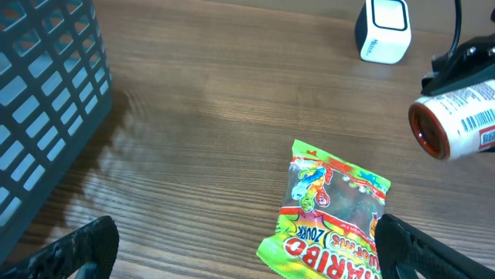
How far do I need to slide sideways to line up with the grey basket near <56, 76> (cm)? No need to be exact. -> Roughly 19 centimeters left for the grey basket near <56, 76>.
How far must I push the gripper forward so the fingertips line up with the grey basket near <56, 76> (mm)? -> Roughly 181 millimeters.
